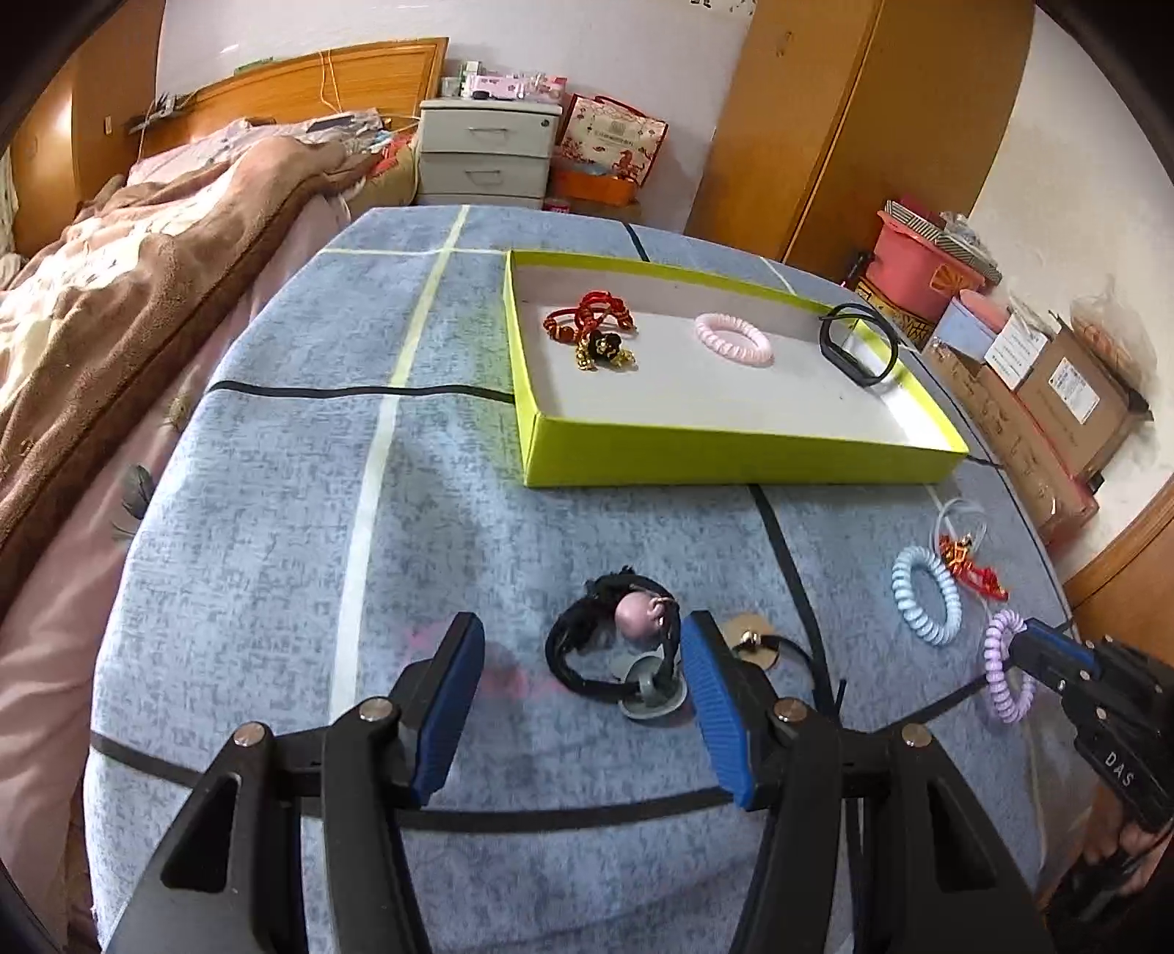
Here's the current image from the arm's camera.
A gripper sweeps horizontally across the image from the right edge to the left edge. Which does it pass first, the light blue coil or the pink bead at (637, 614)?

The light blue coil.

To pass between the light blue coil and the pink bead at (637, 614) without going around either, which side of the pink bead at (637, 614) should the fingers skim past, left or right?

Right.

